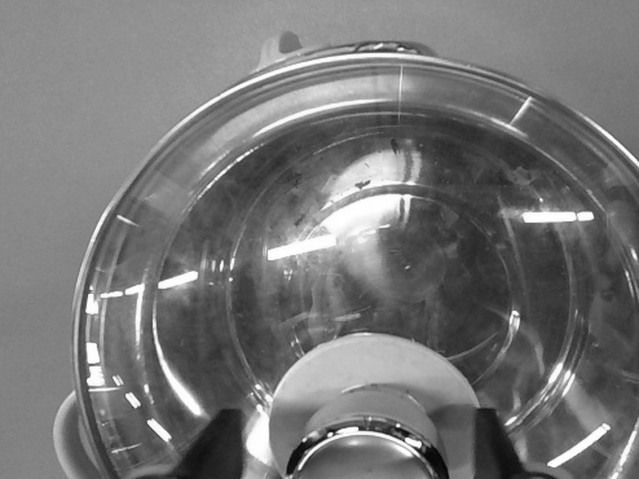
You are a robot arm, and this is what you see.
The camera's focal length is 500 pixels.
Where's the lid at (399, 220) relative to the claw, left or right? Right.
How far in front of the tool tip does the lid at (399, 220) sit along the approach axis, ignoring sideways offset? About 4.4 cm.
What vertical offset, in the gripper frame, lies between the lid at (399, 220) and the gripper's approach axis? Up by 6.6 cm.
